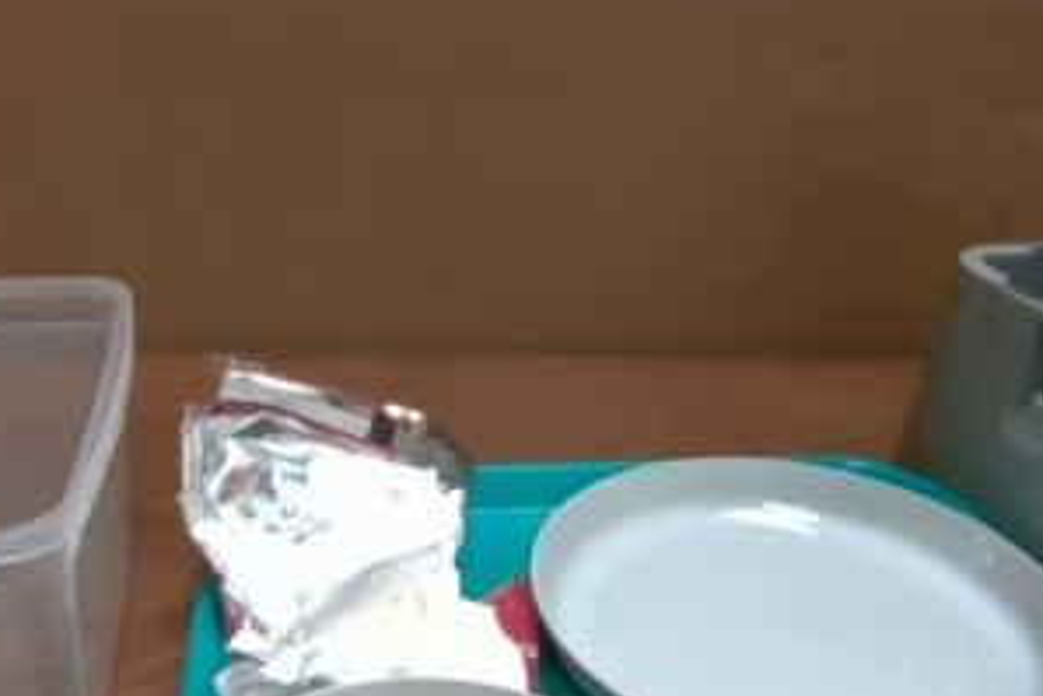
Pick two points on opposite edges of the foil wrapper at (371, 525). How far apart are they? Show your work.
True size ≈ 8.7 cm
Edges: (206, 559), (464, 507)
Size in pixels = √((464 − 206)² + (559 − 507)²) = 263 px
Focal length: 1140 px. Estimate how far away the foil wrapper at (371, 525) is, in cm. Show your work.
Depth = focal length × true size ÷ size in pixels = 1140 × 8.7 ÷ 263 = 37.7 cm
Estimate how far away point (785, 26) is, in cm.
55.2
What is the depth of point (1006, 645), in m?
0.398
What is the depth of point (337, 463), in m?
0.393
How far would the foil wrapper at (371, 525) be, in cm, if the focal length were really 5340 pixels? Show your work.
Depth = focal length × true size ÷ size in pixels = 5340 × 8.7 ÷ 263 = 176.6 cm
